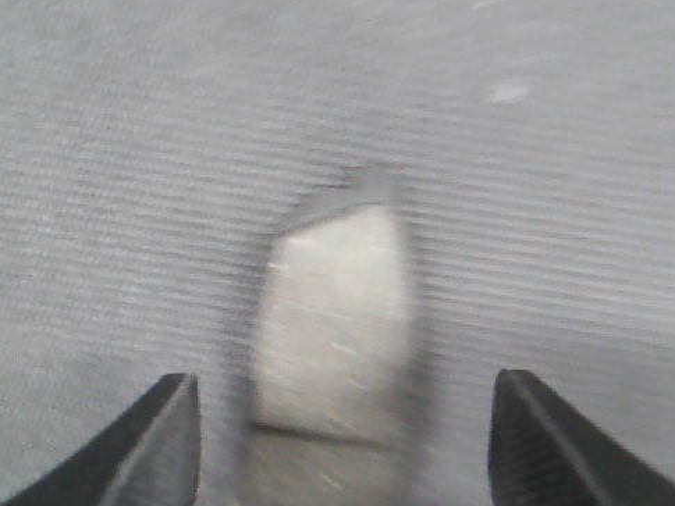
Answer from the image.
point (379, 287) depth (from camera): 15 cm
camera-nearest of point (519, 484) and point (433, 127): point (519, 484)
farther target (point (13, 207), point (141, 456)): point (13, 207)
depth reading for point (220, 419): 16 cm
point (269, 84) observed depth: 15 cm
